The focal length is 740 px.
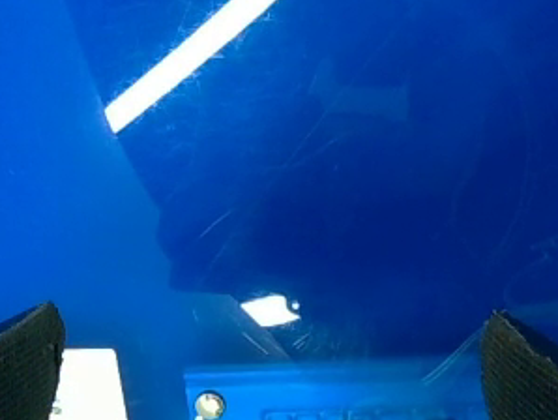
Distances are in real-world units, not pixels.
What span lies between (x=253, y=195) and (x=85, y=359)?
65mm

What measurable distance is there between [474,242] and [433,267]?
12 millimetres

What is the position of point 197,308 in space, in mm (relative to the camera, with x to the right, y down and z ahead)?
(-21, 26, 194)

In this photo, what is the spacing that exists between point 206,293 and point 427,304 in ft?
0.188

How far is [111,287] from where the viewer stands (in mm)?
196

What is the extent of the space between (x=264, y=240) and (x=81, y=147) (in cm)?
5.3

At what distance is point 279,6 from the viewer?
0.572 feet

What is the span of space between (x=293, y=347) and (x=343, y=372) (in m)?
0.015

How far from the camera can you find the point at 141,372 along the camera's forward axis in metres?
0.200

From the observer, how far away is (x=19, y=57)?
0.187 m

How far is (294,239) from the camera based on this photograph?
0.611ft

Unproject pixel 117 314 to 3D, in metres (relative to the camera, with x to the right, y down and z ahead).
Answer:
(-0.043, 0.028, 0.197)

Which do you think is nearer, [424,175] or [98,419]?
[424,175]

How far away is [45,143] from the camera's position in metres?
0.191

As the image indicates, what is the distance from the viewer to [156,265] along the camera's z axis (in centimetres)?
19.3

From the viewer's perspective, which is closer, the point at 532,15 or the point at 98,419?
the point at 532,15

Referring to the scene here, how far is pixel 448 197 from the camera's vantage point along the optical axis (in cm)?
17.9

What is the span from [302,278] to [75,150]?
67 millimetres

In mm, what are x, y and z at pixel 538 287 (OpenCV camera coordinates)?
(65, 19, 180)

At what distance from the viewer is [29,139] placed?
0.627 ft

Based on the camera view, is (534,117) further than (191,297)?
No
